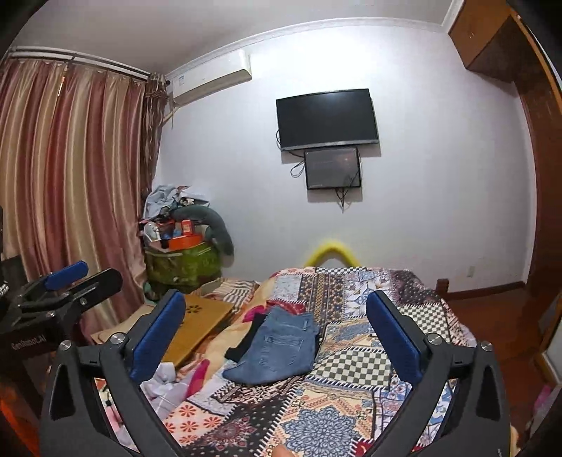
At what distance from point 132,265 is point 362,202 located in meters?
1.942

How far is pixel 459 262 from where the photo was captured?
1.291 meters

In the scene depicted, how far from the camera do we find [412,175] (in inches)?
52.05

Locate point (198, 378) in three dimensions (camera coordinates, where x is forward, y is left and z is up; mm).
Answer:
(467, 208, -398)

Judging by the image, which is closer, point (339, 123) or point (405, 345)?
point (405, 345)

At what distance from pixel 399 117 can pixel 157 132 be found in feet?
7.277

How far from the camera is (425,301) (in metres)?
0.601

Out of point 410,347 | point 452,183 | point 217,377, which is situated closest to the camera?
point 410,347

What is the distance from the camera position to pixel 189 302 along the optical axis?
3.136ft

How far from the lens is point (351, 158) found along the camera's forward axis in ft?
4.546

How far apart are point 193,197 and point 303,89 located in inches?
51.23

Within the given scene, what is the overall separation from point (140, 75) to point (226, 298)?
232.8cm

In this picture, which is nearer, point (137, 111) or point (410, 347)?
point (410, 347)

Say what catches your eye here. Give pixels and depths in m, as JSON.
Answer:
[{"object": "jeans", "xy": [278, 350], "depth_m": 0.560}, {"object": "tan board", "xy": [197, 325], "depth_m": 0.777}]

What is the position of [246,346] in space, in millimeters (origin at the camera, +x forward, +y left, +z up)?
(617, 88, -358)

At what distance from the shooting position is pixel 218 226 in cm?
177.1

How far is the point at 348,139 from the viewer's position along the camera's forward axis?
1.364 meters

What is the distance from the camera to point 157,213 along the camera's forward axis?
6.006 feet
